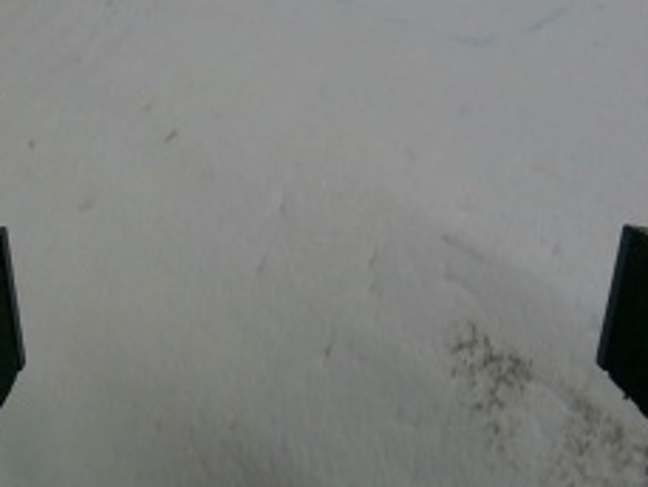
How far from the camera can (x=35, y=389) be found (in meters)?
0.142

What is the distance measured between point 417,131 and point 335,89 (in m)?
0.029

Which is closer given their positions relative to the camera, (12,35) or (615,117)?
(615,117)

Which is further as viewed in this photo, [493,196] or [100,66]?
[100,66]

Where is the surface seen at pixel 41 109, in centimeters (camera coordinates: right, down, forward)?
(-9.0, -4.3, 18.5)

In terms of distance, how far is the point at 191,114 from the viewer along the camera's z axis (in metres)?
0.183

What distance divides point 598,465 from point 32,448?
0.123 meters

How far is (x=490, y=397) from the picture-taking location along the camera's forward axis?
5.60 inches

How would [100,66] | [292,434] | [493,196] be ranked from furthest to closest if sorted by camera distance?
[100,66] → [493,196] → [292,434]

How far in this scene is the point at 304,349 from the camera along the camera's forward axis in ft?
0.484

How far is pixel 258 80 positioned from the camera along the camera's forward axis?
189 millimetres

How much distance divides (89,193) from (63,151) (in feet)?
0.063

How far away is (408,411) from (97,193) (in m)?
0.102

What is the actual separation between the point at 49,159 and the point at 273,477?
0.112 metres

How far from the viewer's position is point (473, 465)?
135 mm

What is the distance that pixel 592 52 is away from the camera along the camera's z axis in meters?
0.192

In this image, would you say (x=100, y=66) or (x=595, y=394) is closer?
(x=595, y=394)

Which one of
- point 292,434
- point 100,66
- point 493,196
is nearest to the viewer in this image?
point 292,434

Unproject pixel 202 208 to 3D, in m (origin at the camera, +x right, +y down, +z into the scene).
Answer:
(-0.034, -0.010, 0.167)

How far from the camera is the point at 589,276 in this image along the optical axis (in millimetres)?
157

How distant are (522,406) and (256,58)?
12.6cm

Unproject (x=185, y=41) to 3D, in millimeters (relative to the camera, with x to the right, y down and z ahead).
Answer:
(-46, -67, 198)

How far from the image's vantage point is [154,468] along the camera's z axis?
0.134 m
